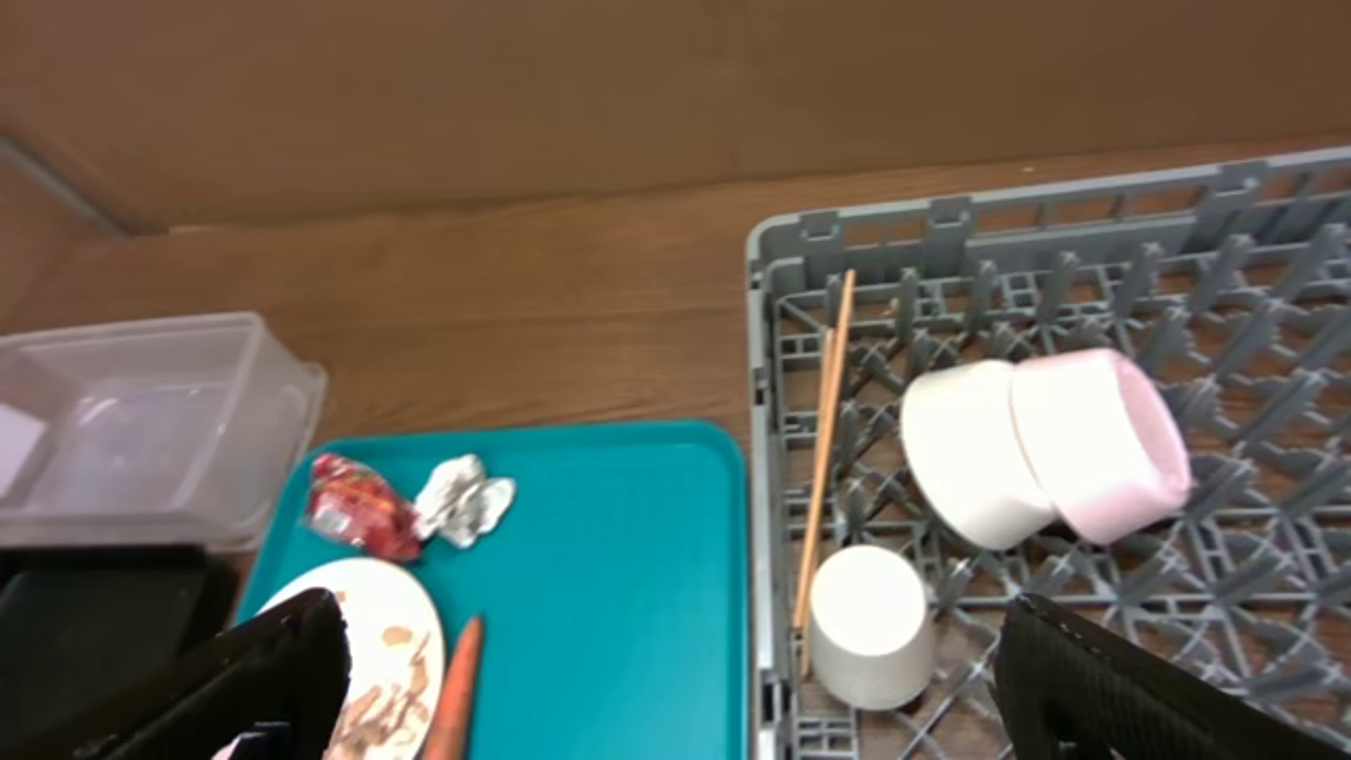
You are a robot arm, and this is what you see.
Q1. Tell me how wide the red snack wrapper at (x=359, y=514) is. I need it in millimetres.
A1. The width of the red snack wrapper at (x=359, y=514) is 58 millimetres.

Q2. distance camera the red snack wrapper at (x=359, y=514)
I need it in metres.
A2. The estimated depth of the red snack wrapper at (x=359, y=514) from the camera is 0.568 metres.

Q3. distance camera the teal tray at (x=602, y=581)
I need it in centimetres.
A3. From where the picture was taken, the teal tray at (x=602, y=581) is about 51.0 centimetres away.

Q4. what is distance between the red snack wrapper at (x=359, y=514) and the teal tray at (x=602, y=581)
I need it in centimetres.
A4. The Euclidean distance from the red snack wrapper at (x=359, y=514) to the teal tray at (x=602, y=581) measures 21.9 centimetres.

